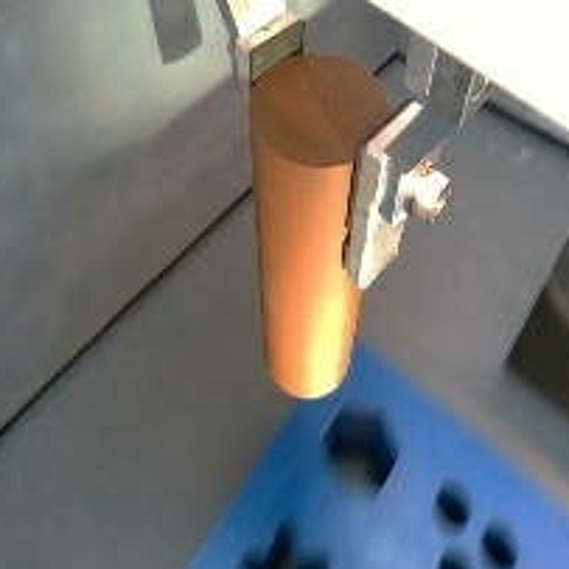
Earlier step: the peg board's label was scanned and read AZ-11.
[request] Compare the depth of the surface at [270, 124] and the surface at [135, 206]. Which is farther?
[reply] the surface at [135, 206]
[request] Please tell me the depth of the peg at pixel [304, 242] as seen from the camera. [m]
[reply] 0.132 metres
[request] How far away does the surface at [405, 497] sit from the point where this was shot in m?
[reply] 0.239 metres
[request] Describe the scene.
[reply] A metal gripper holds an orange-brown cylinder upright between its two fingers. Below it is a blue board with several holes of different shapes, including a hexagon. The surrounding surfaces are mostly grey.
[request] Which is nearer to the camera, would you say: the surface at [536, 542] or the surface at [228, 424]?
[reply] the surface at [536, 542]
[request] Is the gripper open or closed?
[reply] The gripper is closed on the cylinder.
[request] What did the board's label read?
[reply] AZ-11
